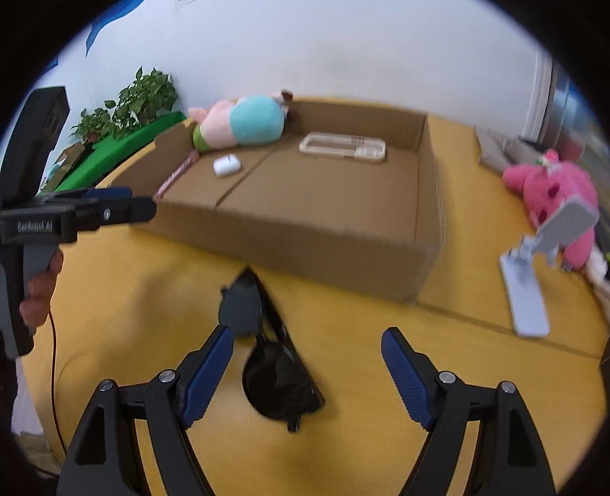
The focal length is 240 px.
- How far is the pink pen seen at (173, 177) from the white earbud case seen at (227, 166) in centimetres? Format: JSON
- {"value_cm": 11.6}
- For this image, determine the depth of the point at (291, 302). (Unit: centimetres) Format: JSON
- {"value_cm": 20.8}
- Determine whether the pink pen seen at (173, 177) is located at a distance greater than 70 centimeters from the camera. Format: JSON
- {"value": false}
